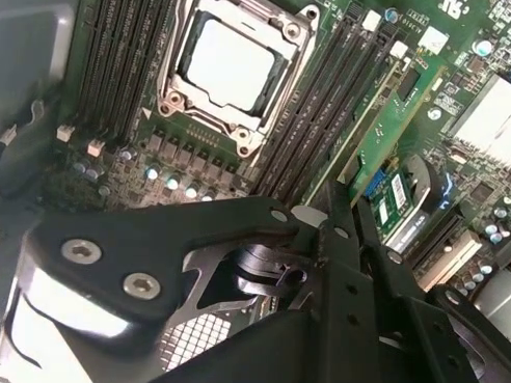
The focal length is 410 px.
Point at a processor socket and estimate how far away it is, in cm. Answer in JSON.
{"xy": [238, 53], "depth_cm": 23.6}
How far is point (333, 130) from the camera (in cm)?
26.2
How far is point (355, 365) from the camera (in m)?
0.07
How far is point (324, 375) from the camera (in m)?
0.07
